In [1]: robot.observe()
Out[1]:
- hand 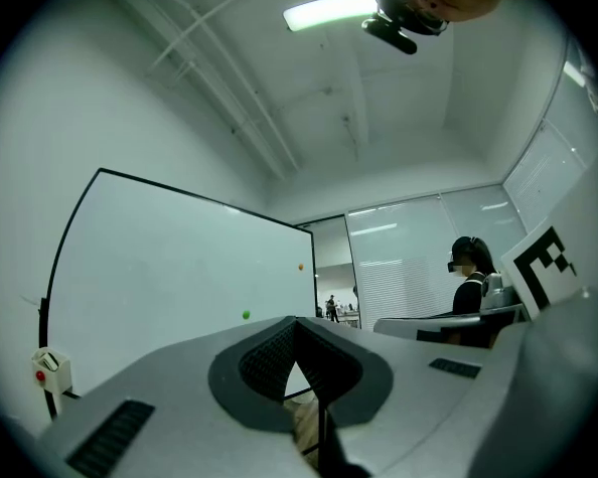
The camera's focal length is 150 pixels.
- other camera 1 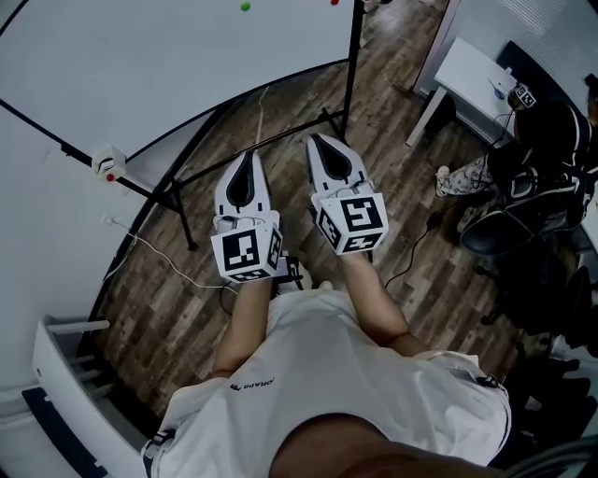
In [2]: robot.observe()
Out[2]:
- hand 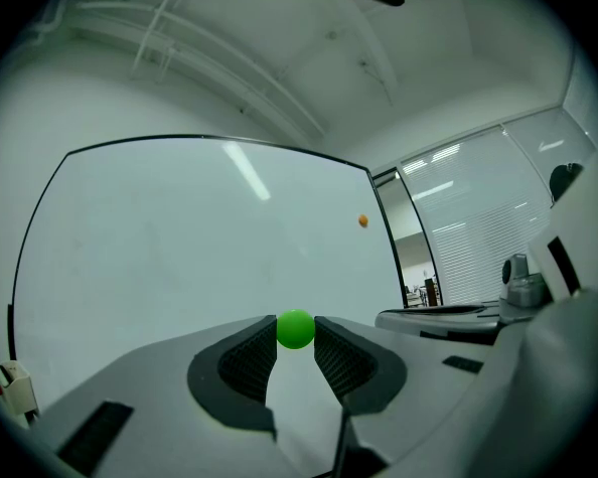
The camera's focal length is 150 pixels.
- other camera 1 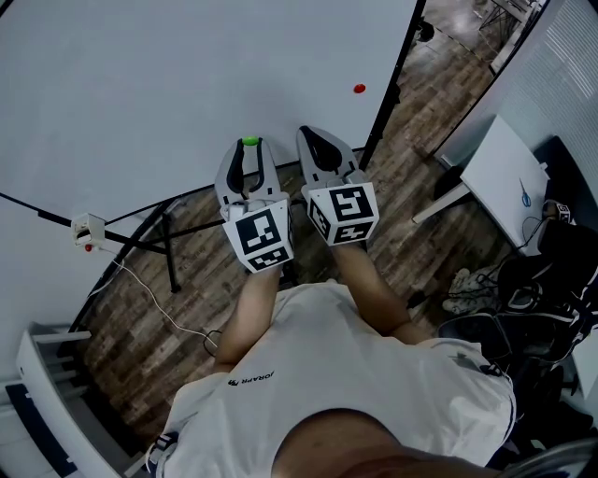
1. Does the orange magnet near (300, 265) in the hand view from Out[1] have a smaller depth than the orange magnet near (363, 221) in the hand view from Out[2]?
No
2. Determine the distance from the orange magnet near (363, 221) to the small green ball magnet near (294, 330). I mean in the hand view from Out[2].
About 355 mm
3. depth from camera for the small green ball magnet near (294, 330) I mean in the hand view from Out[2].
About 105 mm
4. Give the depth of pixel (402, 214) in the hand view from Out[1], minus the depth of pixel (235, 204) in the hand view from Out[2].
1364 mm
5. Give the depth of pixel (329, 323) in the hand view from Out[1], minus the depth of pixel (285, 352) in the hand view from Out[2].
-123 mm
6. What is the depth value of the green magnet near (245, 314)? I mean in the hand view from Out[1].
About 539 mm
